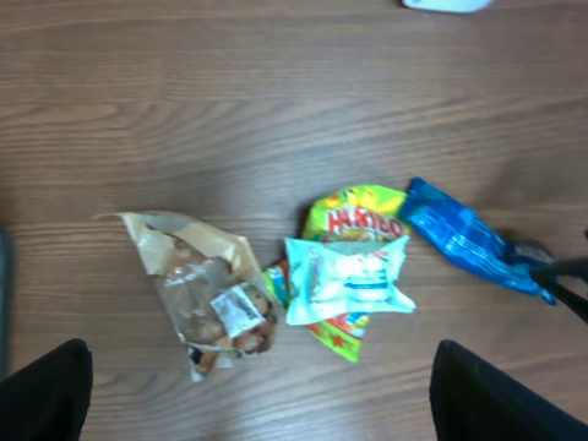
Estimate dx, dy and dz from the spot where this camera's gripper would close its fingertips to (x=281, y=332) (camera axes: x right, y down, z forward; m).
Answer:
(-0.005, 0.086, 0.333)

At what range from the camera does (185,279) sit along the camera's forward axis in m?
0.369

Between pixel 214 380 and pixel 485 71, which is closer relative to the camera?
pixel 214 380

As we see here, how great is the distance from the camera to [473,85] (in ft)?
1.476

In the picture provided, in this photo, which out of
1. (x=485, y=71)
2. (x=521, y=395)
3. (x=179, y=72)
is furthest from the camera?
(x=485, y=71)

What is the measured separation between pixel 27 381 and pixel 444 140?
17.63 inches

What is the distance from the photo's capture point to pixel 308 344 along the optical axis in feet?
1.415

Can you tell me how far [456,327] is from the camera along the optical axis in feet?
1.480

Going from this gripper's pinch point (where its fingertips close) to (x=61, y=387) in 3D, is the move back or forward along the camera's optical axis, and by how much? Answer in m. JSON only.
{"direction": "back", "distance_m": 0.017}

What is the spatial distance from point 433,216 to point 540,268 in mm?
100

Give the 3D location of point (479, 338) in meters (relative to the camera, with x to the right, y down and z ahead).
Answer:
(0.202, 0.130, 0.454)

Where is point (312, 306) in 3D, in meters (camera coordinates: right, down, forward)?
(0.016, 0.078, 0.364)

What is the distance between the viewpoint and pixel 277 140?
0.424m

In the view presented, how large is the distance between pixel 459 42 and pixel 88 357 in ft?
1.574

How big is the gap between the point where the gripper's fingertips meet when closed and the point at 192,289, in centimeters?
28.9

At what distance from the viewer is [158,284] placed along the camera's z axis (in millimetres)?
378

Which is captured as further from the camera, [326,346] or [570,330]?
[570,330]

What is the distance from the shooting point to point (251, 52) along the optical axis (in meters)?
0.420

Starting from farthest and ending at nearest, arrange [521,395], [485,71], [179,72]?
[485,71]
[179,72]
[521,395]

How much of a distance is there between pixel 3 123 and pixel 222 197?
24.4cm

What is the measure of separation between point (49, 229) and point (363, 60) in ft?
1.243

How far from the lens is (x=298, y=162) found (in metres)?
0.427

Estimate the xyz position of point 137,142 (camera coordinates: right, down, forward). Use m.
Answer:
(-0.165, -0.082, 0.406)

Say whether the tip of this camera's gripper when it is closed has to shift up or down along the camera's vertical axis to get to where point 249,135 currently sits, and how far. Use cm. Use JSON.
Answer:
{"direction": "up", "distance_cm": 12.4}

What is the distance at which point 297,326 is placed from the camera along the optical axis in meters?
0.430

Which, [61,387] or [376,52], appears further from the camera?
[376,52]

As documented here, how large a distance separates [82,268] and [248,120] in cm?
23.5
